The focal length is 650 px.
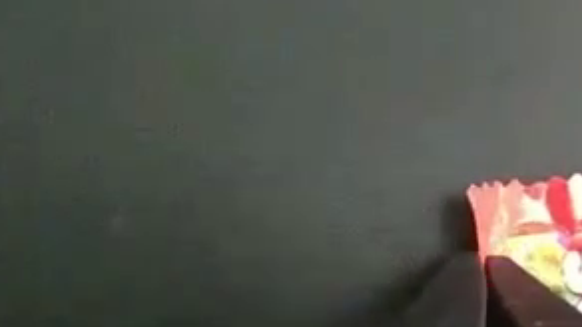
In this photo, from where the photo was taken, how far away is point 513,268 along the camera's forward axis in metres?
0.093

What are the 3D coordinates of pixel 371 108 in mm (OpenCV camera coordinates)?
(15, -10, 116)

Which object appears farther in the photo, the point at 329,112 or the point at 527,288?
the point at 329,112

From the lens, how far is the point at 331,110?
116 mm

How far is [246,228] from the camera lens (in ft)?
0.365

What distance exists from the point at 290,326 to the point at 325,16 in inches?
2.15

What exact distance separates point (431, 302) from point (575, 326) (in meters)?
0.019

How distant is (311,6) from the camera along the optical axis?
119mm

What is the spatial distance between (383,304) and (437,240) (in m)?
0.015

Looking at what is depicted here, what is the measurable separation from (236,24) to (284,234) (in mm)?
38

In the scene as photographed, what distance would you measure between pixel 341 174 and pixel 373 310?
2.4cm

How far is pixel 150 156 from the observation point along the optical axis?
0.113 metres

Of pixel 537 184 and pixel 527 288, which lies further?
pixel 537 184

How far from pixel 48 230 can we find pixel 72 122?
0.017 meters

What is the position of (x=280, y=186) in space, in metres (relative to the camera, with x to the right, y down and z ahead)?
(-0.001, 0.004, 0.113)

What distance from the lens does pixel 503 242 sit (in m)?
0.109

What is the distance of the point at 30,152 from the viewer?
0.112m

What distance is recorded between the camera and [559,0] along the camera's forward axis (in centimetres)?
12.2

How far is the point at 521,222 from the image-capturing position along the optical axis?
0.110 m

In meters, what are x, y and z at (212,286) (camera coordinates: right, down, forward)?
(-0.012, 0.020, 0.110)
